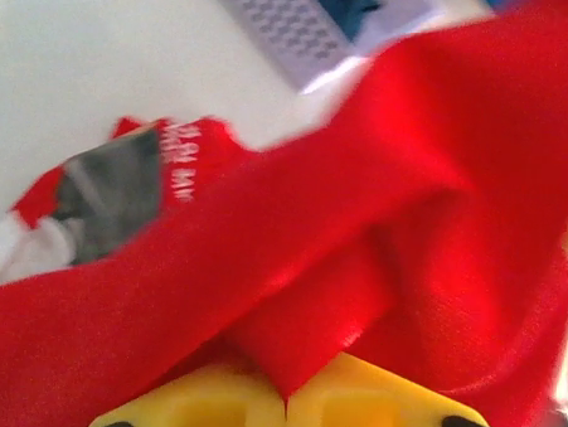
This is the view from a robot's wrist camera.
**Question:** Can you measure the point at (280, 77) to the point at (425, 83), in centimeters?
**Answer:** Around 43.2 centimeters.

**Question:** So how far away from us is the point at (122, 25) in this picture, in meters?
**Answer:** I'd say 0.411 meters.

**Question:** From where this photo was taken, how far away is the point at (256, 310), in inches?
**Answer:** Somewhere near 3.1 inches.

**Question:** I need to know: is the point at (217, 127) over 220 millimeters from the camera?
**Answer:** Yes

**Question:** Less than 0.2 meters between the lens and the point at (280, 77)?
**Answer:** No

